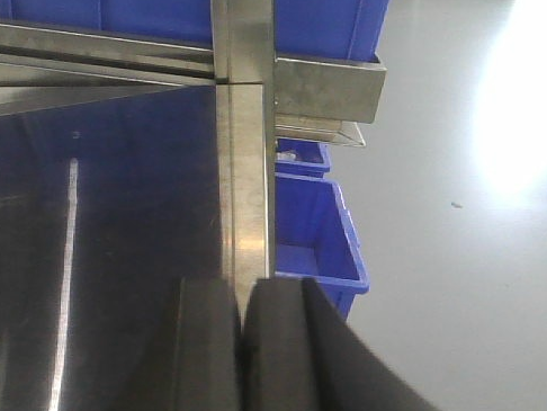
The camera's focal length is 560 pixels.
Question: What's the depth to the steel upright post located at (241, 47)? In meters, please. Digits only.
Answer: 0.556

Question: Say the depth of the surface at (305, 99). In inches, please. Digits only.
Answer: 25.2

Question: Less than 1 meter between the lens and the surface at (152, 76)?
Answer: Yes

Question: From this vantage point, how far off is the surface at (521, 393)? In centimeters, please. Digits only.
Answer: 116.2

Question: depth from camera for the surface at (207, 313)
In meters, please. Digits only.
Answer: 0.099

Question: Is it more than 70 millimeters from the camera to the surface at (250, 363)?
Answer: Yes

